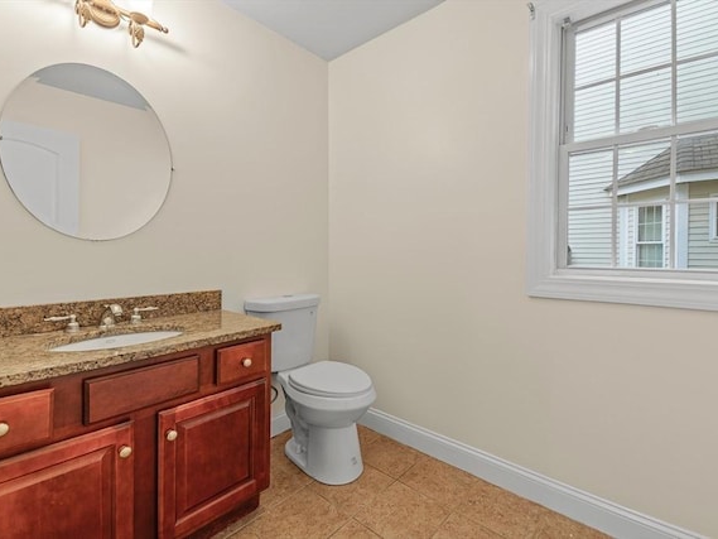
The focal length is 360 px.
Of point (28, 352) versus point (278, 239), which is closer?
point (28, 352)

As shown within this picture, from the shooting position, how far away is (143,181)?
1.70 meters

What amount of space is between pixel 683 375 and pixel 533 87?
1.32 m

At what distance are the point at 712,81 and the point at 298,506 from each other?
240 centimetres

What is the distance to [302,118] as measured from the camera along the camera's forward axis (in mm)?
2328

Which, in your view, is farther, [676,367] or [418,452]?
[418,452]

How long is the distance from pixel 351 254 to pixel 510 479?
5.04 ft

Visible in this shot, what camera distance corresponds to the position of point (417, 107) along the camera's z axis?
2.00 meters

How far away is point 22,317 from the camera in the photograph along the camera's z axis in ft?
4.58

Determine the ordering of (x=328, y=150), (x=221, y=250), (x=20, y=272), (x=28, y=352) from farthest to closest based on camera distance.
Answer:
(x=328, y=150) > (x=221, y=250) > (x=20, y=272) > (x=28, y=352)

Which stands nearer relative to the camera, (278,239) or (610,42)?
(610,42)

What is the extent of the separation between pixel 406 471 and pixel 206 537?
947 millimetres

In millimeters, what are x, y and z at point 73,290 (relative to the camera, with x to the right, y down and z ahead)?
(-1164, 88, 1525)

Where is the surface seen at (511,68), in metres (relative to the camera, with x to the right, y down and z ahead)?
(0.72, -0.94, 1.64)

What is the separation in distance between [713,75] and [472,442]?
6.14 feet

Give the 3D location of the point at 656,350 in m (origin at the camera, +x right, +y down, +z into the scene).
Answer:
(1.15, 0.31, 1.32)

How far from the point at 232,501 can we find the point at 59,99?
1.74 m

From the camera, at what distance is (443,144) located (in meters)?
1.90

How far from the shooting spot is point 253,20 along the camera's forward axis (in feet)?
6.75

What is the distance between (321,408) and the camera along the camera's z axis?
65.9 inches

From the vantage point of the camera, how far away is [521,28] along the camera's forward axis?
1.60 meters

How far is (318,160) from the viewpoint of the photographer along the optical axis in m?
2.44

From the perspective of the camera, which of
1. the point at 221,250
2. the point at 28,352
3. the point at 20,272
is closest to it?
the point at 28,352
